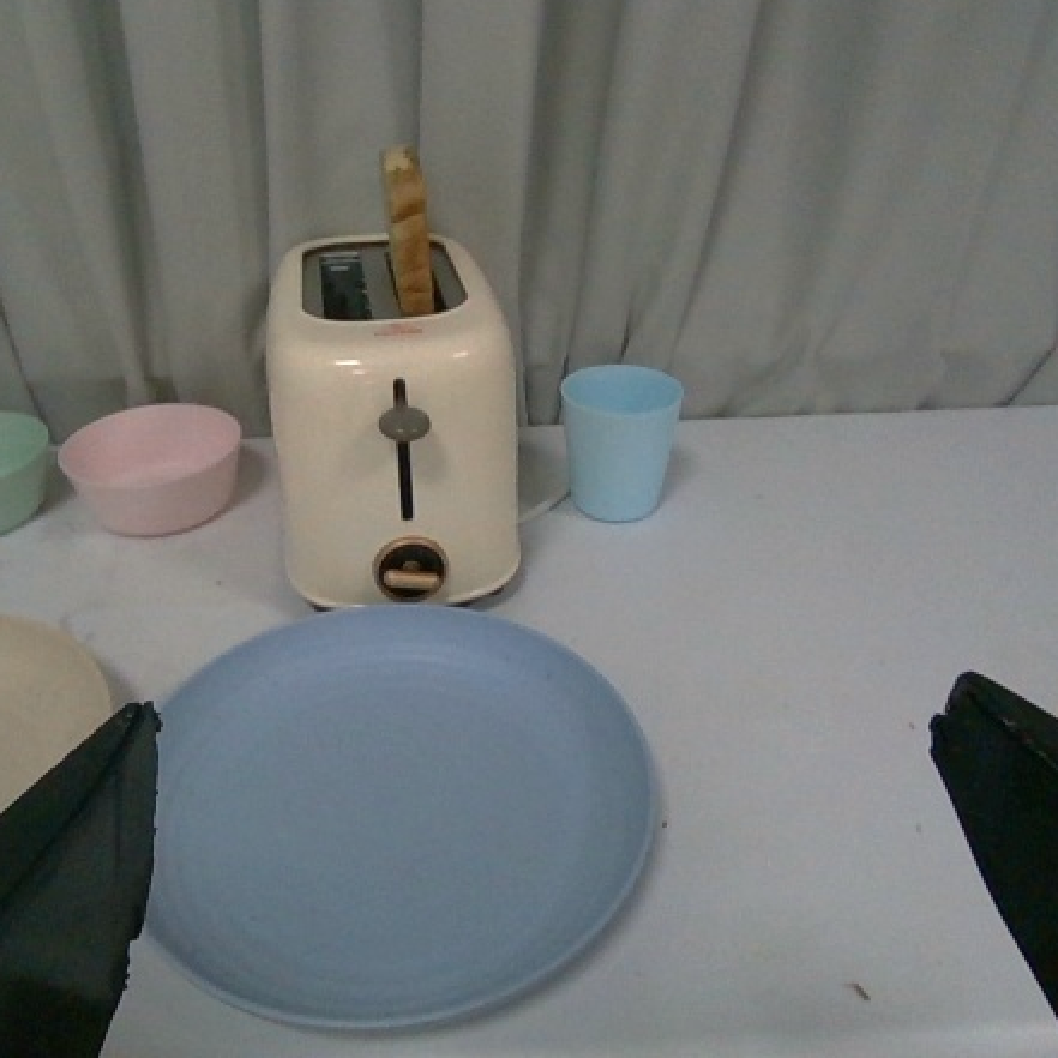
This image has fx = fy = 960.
Input: Looking at the toaster, how wide is it, in inches? Leave out the unit.
Output: 4.9
Input: Checking: how far is the toaster from my camera right now, in inches? Leave out the unit.
Output: 18.0
Input: Distance from the blue plate near (409, 804) to the toaster near (392, 404), in inches? Leave out the unit.
Output: 7.2
